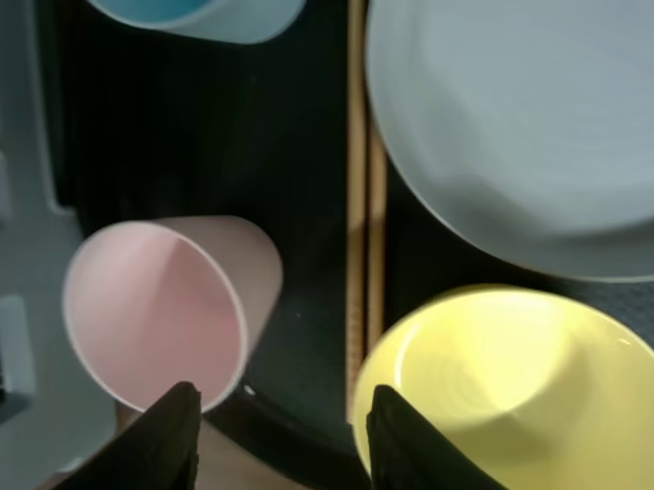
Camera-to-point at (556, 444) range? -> approx. 8.6 inches
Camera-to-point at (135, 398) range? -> approx. 6.7 inches
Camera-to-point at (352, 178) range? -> approx. 8.3 inches
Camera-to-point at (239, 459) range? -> approx. 10.6 inches
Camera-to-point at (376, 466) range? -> approx. 3.5 inches
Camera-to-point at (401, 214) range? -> approx. 8.5 inches
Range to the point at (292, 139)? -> approx. 8.5 inches
